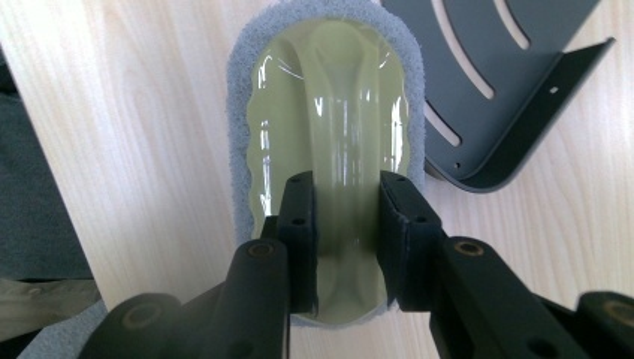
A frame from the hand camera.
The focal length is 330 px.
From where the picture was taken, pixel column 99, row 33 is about twenty-one centimetres away.
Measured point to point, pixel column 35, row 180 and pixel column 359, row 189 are thirty-five centimetres apart.
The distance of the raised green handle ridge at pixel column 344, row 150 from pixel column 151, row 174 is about eighteen centimetres.
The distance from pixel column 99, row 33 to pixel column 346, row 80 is twenty centimetres.
